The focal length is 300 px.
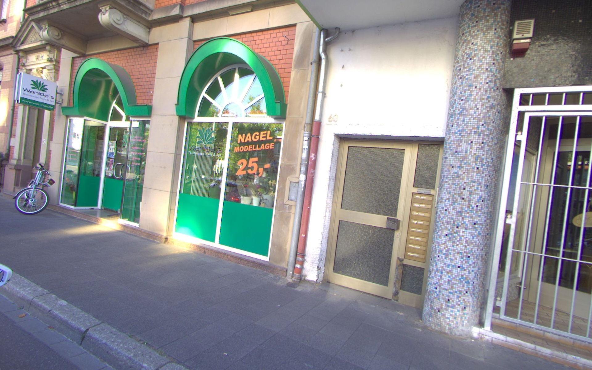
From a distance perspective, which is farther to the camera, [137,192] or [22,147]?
[22,147]

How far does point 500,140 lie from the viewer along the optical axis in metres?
3.46

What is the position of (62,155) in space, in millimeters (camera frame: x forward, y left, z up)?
(7953, 6133, 959)

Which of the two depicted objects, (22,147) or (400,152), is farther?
(22,147)

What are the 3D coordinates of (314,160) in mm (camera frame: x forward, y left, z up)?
(4540, -254, 474)

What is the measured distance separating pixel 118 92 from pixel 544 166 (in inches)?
307

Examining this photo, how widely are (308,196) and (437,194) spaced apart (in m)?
1.75

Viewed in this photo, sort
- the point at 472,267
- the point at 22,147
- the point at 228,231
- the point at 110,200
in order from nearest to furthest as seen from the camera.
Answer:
1. the point at 472,267
2. the point at 228,231
3. the point at 110,200
4. the point at 22,147

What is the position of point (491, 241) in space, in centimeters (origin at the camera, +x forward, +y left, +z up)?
(352, -224, -54)

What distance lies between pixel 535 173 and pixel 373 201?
87.1 inches

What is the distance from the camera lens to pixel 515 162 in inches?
132

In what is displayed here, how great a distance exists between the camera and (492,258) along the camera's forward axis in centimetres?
356

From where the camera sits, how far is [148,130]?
623cm

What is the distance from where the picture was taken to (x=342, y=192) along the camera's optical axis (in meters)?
4.71

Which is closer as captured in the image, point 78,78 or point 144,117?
point 144,117

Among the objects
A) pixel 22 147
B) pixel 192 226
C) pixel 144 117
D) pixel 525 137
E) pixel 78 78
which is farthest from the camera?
pixel 22 147

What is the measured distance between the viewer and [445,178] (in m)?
3.55

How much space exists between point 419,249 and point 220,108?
4065mm

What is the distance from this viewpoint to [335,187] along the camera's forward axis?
4737 millimetres

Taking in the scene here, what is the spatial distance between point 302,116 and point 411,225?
7.40 feet

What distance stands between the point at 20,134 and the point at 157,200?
678 cm

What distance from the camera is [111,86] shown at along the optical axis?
300 inches

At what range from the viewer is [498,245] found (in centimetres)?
332
